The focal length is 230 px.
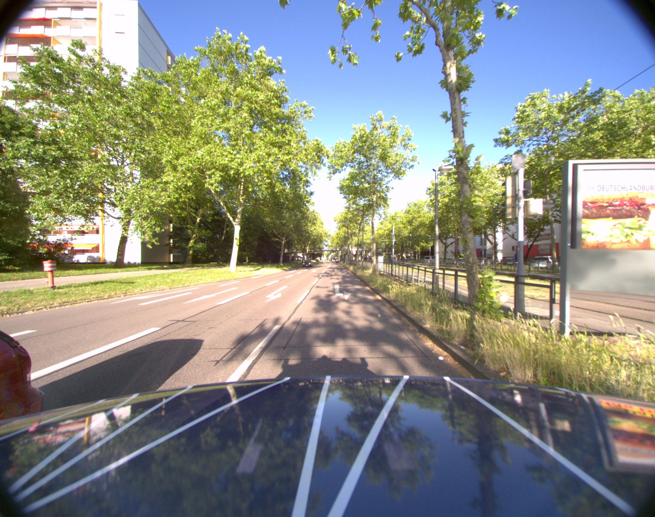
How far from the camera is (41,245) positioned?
17.2 meters

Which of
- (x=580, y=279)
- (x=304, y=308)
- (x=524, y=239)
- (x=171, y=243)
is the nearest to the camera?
(x=580, y=279)

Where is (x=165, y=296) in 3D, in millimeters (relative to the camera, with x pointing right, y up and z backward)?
(-8010, -1739, -11284)

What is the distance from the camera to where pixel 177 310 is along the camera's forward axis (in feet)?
27.3

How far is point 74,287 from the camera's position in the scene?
36.3 ft

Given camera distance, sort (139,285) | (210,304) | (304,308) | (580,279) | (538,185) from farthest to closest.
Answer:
(538,185) > (139,285) > (210,304) > (304,308) > (580,279)

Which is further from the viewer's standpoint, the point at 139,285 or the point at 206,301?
the point at 139,285

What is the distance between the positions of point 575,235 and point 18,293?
16.9 m

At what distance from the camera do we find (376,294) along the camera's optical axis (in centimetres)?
946

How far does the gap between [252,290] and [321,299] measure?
5490mm

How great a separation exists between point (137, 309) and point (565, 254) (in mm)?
11880

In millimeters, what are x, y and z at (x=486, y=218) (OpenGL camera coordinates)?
(2832, 760, -4145)

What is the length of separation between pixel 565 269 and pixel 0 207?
972 inches

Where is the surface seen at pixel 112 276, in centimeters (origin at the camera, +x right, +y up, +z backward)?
(-1465, -107, -1560)

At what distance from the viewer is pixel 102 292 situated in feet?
35.1

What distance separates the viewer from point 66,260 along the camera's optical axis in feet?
58.5

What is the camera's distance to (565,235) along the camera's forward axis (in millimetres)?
3278

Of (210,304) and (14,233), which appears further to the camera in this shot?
(14,233)

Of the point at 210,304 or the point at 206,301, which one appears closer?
the point at 210,304

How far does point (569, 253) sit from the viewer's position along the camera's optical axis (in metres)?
3.20

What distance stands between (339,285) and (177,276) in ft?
39.5

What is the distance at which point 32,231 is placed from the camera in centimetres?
1410

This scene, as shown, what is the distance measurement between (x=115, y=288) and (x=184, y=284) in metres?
3.38
